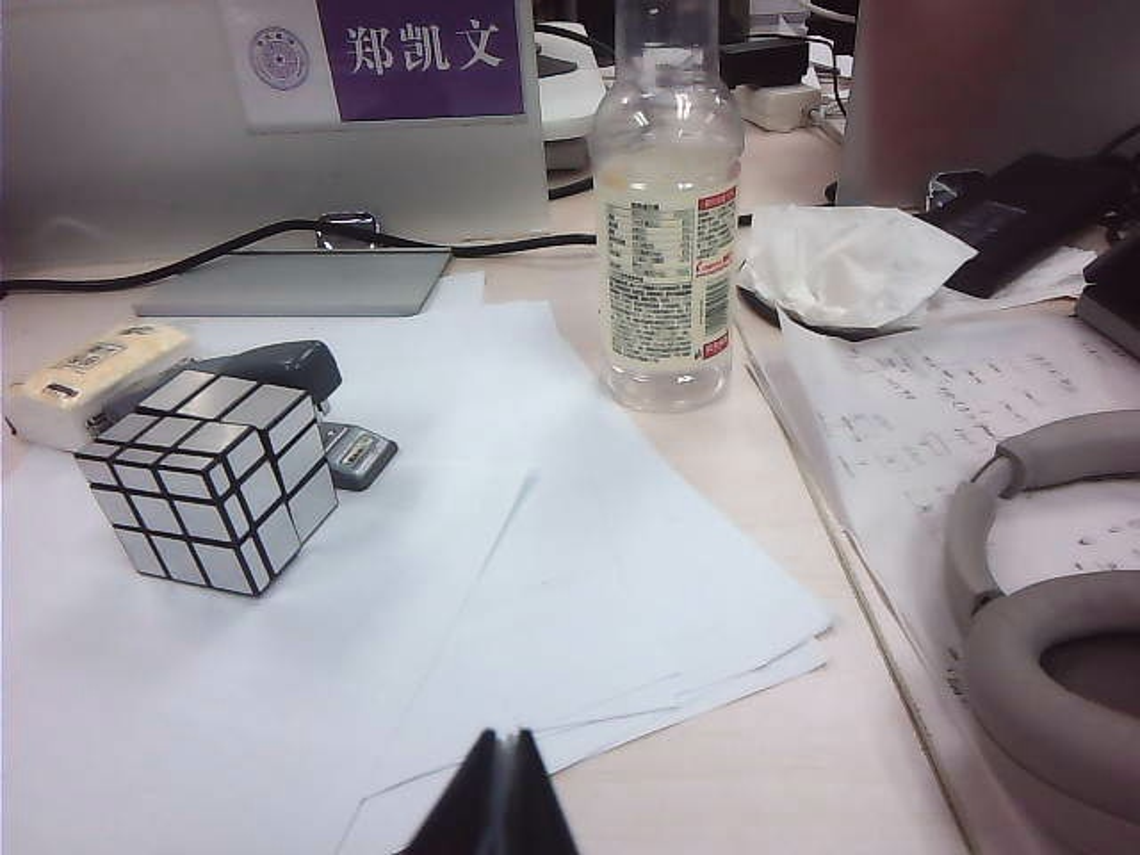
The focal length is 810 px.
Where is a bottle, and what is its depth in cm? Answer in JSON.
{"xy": [667, 141], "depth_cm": 32.2}
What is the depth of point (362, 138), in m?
0.542
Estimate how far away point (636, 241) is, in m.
0.344
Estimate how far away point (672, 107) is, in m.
0.320
